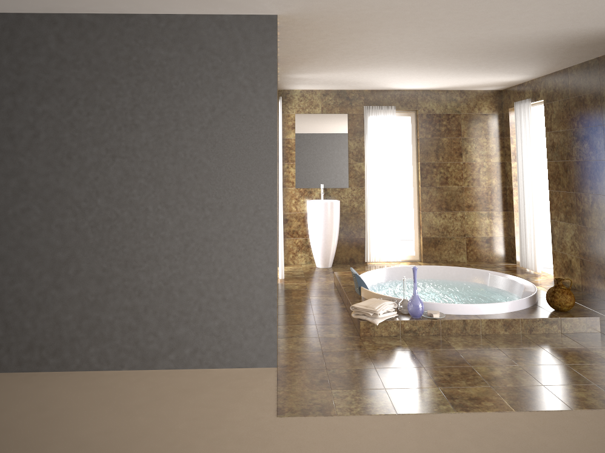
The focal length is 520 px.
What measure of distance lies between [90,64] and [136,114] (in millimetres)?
501

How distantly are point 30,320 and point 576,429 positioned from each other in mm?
3401

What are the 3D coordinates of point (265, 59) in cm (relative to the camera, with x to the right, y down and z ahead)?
(-27, -120, 367)

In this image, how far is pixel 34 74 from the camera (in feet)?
11.9

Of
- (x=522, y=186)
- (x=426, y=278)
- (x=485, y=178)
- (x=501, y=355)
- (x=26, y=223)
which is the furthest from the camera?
(x=485, y=178)

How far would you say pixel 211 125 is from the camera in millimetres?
3713

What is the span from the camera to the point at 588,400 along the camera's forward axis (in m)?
3.40

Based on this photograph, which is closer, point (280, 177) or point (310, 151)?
point (280, 177)

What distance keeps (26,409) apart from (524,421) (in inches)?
109

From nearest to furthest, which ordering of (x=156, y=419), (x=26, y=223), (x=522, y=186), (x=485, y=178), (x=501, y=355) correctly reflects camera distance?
(x=156, y=419) → (x=26, y=223) → (x=501, y=355) → (x=522, y=186) → (x=485, y=178)

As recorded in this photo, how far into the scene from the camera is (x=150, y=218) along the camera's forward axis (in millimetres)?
3767

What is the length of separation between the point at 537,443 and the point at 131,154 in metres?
2.95

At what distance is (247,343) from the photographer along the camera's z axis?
3894 millimetres

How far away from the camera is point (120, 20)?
11.8 ft

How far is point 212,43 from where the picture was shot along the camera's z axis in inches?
143

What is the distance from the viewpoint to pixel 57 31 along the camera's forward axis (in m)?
3.58

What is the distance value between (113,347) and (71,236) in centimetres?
81

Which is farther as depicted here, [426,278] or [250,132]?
[426,278]

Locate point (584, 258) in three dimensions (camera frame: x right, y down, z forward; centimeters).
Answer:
(307, 33, 596)

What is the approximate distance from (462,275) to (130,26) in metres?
4.54

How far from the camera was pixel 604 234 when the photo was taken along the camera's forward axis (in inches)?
218

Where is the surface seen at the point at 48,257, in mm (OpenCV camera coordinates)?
(-1764, 202, 3766)

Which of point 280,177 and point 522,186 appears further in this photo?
point 522,186
